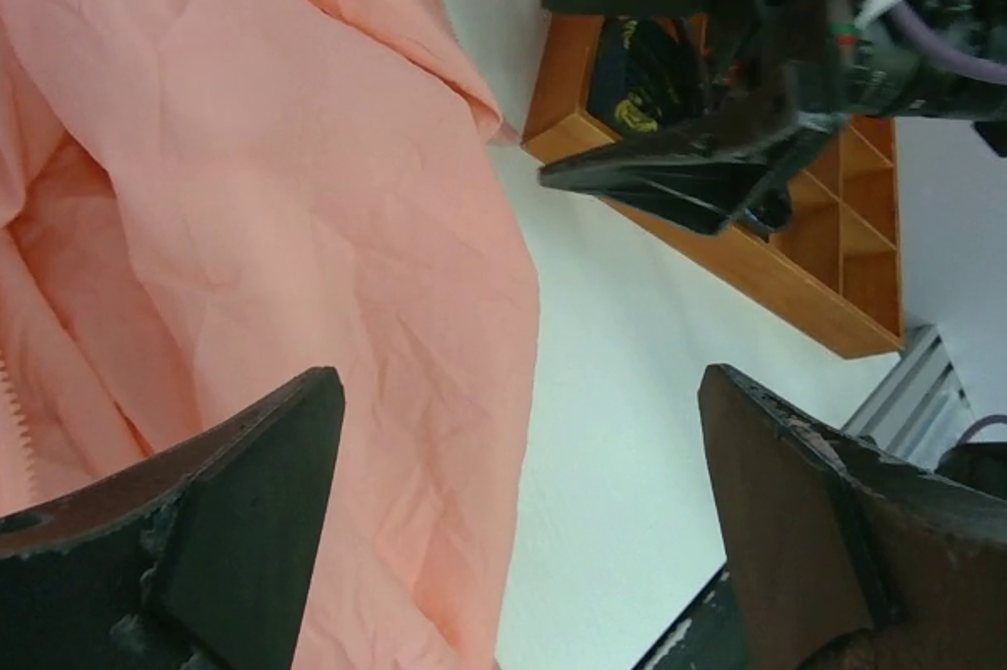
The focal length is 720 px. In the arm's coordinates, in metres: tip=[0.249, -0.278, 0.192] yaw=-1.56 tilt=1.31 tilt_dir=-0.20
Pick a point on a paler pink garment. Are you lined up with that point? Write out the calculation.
Paler pink garment: at (157, 197)
Where the gripper would land if lowered vertically: (248, 467)
Error right in the picture ~ -0.058 m
Error up in the picture ~ 0.072 m
Picture right, in the arm's axes = (cos(yaw), sin(yaw)) = (cos(-1.56), sin(-1.56)) = (0.011, -1.000)
Picture up, in the arm's axes = (-sin(yaw), cos(yaw)) = (1.000, 0.011)
Move = error right * picture right + error up * picture up = -0.058 * (0.011, -1.000) + 0.072 * (1.000, 0.011) = (0.071, 0.059) m
Goal = tip + move = (0.249, -0.278) + (0.071, 0.059) = (0.320, -0.219) m
Distance to move = sqrt(0.071**2 + 0.059**2) = 0.092 m
Lined up (within 0.02 m)? 0.092 >= 0.02, so no
